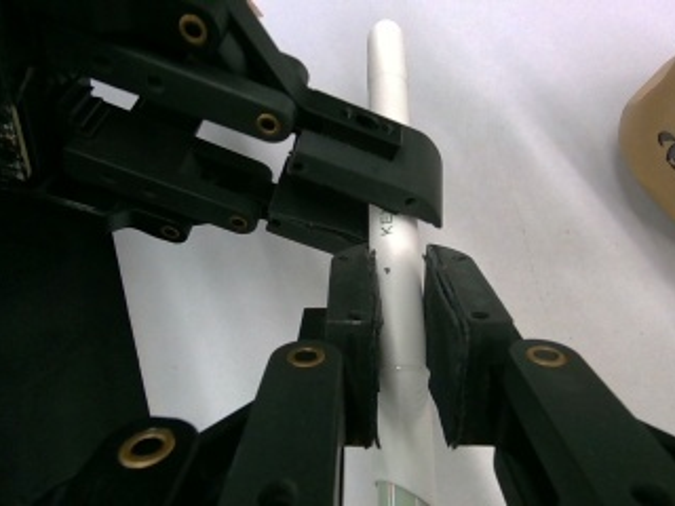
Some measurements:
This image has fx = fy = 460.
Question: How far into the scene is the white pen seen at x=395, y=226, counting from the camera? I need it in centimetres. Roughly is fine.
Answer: 9 cm.

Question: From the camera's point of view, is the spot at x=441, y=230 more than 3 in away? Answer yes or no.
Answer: Yes.

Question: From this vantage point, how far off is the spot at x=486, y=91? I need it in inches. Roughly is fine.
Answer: 8 in.

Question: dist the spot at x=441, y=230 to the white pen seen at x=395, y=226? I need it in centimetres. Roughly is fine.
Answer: 9 cm.

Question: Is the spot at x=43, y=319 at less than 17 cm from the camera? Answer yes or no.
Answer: No.

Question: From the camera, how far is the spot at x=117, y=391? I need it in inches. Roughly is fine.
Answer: 8 in.

